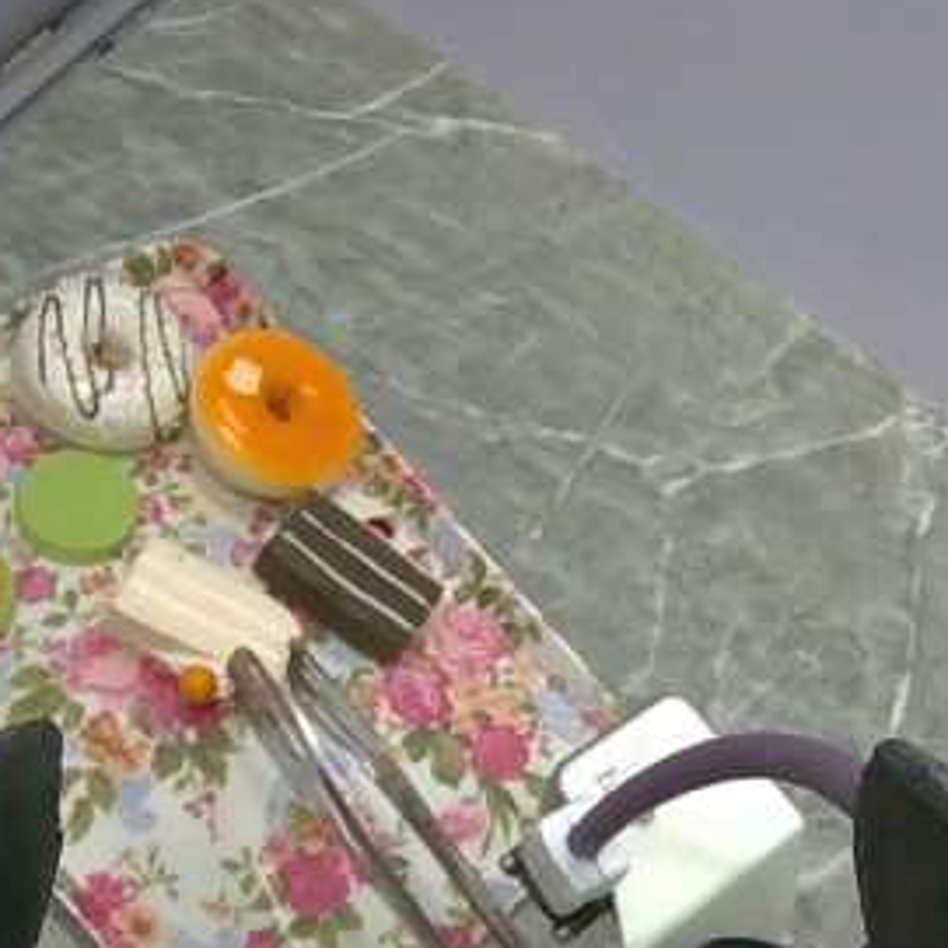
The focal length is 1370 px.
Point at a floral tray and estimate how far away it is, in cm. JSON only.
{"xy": [208, 883], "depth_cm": 47.3}
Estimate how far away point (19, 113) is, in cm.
59.2
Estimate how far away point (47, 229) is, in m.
0.565
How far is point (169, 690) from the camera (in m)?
0.496
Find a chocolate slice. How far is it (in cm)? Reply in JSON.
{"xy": [323, 561], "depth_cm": 51.5}
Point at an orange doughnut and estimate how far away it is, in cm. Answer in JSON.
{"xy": [271, 400], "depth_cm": 53.5}
